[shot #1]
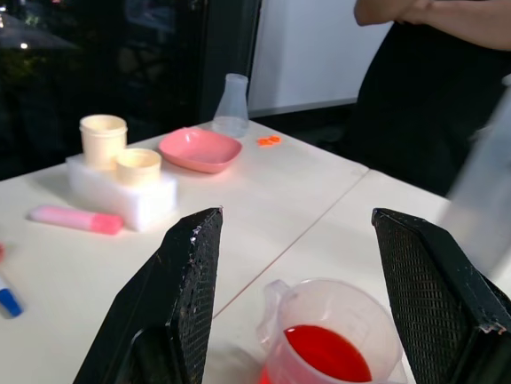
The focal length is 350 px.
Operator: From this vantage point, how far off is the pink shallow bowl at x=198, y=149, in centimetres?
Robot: The depth is 69.6 centimetres.
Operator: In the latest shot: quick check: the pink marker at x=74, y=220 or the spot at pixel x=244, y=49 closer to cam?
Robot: That's the pink marker at x=74, y=220.
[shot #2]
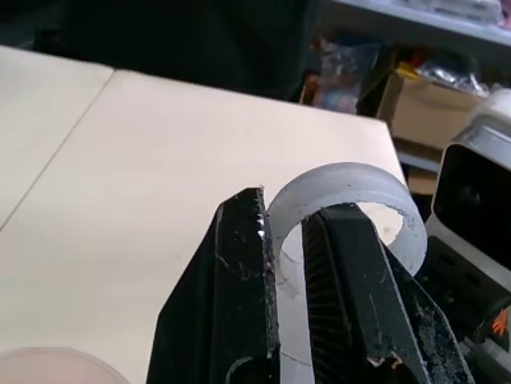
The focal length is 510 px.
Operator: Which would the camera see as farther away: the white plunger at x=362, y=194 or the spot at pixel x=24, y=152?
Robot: The spot at pixel x=24, y=152 is the farther one.
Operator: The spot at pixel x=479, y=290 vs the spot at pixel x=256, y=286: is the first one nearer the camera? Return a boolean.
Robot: False
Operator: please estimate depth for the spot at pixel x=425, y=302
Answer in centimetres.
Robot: The spot at pixel x=425, y=302 sits about 7.3 centimetres away.
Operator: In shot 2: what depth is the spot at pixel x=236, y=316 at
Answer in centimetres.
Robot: Maybe 6.4 centimetres.
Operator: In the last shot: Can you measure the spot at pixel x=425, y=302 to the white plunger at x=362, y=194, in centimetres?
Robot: About 2.3 centimetres, straight-line.
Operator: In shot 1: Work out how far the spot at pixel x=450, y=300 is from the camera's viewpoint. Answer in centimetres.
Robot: About 6.2 centimetres from the camera.
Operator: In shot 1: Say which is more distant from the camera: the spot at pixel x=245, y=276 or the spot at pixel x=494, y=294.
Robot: It's the spot at pixel x=245, y=276.
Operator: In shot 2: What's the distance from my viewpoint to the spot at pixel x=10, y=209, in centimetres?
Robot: Somewhere near 43.2 centimetres.
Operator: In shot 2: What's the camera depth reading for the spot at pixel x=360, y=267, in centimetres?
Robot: Maybe 7.2 centimetres.
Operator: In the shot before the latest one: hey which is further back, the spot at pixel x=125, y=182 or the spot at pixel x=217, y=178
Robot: The spot at pixel x=217, y=178 lies farther out.
